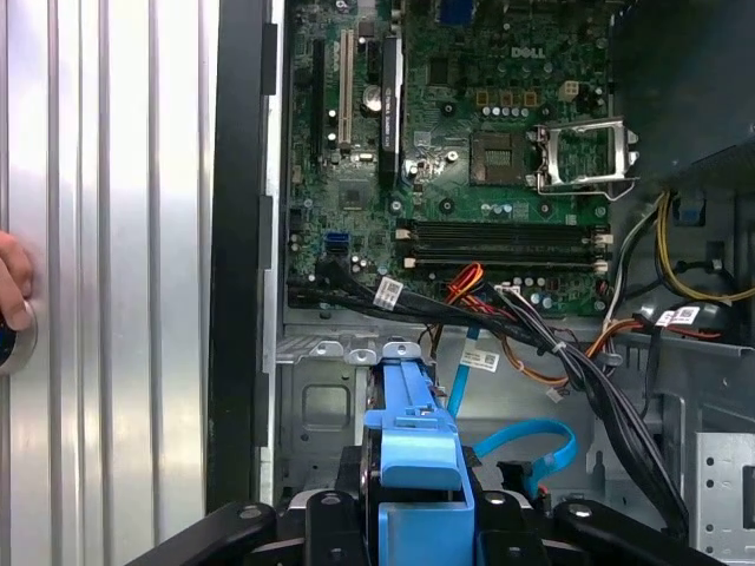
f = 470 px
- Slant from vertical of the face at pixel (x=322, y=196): 87°
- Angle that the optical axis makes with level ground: 89°
